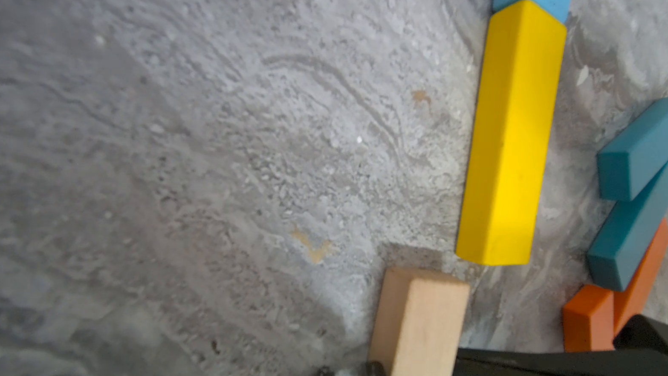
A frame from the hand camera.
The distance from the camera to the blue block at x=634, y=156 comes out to 0.159 m.
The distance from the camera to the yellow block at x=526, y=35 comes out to 0.101 m.
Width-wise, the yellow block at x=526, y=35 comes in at 0.030 m.
